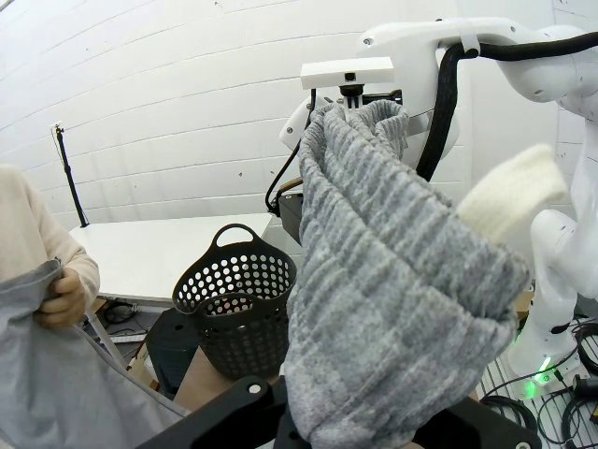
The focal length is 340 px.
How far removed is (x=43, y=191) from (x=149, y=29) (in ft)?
4.518

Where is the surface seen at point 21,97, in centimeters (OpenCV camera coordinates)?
(-189.5, -90.0, 163.5)

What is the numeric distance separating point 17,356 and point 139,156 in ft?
5.287

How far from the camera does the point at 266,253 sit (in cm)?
74.5

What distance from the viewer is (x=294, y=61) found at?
58.21 inches

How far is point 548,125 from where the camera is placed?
1.343m

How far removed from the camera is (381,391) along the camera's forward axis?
0.233ft

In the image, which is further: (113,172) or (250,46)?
(113,172)

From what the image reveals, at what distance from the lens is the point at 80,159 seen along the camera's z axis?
1789mm

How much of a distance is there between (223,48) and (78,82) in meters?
0.943

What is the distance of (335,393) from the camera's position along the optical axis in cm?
7.6

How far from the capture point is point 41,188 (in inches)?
75.07

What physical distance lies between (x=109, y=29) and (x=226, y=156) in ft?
3.381

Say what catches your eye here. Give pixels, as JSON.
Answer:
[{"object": "cream sleeve", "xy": [56, 240]}]

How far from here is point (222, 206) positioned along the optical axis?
5.838 ft

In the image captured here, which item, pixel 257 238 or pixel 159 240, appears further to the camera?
pixel 159 240

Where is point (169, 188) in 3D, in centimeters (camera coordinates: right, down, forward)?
(-71.2, -22.3, 178.7)

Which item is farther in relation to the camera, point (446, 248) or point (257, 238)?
point (257, 238)
